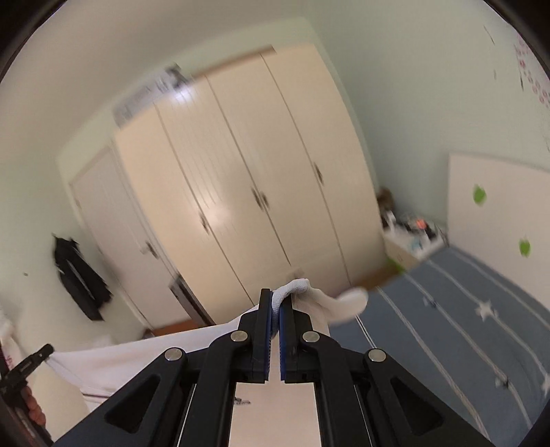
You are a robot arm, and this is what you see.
### Could you work out the distance between the point at <362, 87> and the point at <108, 322>? In m, please.
3.39

### How far does the camera sit from the point at <198, 288>? In m, please.
1.43

### Let me know the depth of the point at <348, 199>. In m, please.
1.37

